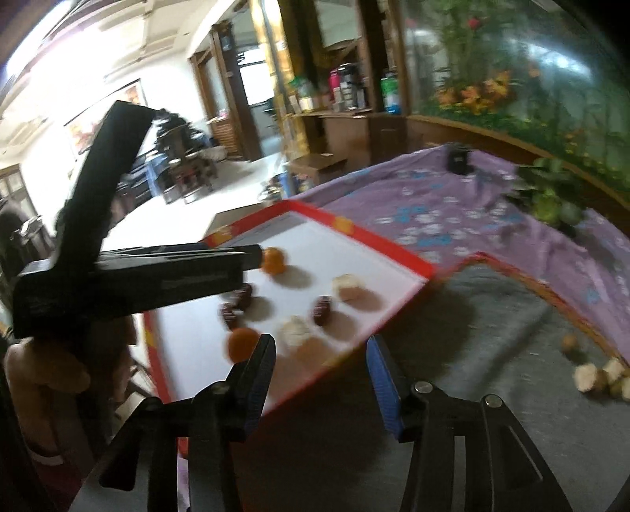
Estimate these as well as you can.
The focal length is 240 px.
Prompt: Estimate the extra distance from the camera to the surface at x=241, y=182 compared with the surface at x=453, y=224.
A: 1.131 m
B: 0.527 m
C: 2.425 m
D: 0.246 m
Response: C

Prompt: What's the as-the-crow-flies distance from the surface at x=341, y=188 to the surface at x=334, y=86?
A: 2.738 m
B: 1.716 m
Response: B

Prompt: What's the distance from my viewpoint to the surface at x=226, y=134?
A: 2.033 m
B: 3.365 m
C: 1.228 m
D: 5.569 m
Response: B

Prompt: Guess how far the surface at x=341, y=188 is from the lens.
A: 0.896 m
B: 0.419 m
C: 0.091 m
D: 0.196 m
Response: B

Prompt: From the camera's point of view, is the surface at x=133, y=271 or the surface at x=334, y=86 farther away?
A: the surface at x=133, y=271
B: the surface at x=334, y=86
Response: B

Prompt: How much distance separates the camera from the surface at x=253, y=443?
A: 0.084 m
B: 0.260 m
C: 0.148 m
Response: C

